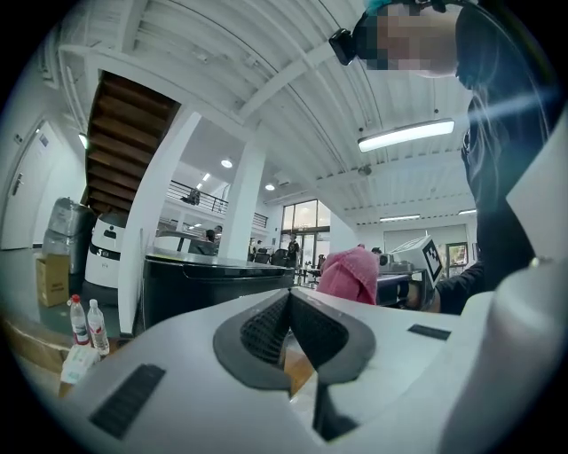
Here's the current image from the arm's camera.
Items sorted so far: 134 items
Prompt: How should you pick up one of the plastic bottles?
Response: Grip gently around the middle, keeping it upright.

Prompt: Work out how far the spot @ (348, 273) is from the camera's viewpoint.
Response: 13 cm.

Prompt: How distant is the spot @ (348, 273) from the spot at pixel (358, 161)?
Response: 252 cm.

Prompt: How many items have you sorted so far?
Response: You have sorted 134 items so far.

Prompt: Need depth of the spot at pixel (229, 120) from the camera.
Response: 128 cm.

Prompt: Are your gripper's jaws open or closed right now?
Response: The gripper is open, with a gap between its two dark jaws.

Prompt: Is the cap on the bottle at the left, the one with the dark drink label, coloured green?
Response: No, the cap on that bottle is red.

